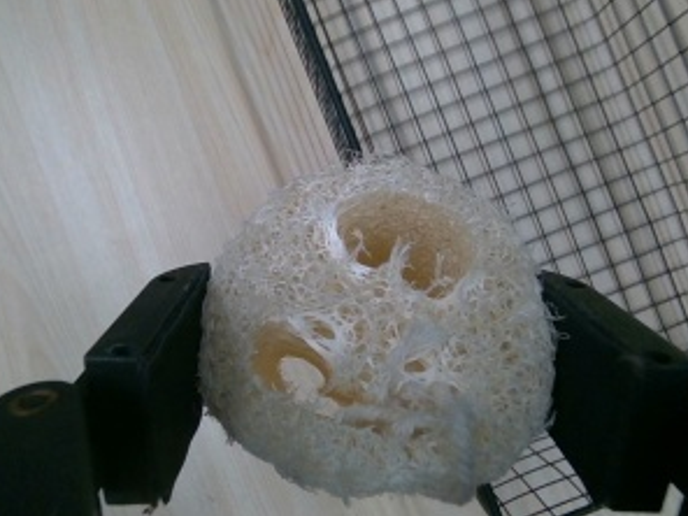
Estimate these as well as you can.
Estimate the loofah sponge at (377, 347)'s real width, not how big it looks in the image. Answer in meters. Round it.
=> 0.06 meters
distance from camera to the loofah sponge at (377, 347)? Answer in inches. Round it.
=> 3 inches
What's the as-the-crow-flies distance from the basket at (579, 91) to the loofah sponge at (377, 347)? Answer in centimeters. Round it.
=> 24 centimeters
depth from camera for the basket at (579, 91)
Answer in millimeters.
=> 252 millimeters
